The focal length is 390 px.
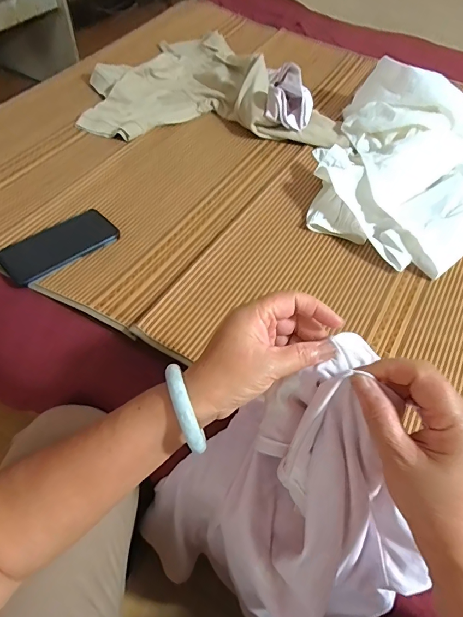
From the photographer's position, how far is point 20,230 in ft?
1.953

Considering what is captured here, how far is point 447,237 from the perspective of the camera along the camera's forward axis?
22.31 inches

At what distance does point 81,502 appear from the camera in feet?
1.005

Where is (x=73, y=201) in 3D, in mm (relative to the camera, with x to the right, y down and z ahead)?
(-254, -171, 634)

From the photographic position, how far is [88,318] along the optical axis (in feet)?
1.626

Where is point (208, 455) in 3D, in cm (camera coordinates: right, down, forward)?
(-2.4, 15.4, 41.1)

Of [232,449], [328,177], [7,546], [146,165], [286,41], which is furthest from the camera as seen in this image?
[286,41]

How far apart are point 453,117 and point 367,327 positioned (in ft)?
1.488

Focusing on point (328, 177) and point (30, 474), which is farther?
point (328, 177)

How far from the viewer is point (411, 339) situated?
20.31 inches

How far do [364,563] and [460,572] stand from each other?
0.142 meters

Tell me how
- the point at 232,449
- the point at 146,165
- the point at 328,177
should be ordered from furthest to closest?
the point at 146,165 > the point at 328,177 > the point at 232,449

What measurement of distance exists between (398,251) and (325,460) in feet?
1.244

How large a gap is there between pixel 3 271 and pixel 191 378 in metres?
0.372

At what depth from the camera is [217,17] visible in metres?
1.036

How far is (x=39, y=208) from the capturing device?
2.036 feet

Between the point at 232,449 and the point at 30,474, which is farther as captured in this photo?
the point at 232,449

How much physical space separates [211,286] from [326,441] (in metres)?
0.291

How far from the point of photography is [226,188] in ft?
2.216

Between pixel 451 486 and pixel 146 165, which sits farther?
pixel 146 165

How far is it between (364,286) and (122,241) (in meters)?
0.362

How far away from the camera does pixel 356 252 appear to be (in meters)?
0.602

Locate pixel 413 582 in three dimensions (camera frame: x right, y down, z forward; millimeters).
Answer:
(155, 234, 333)
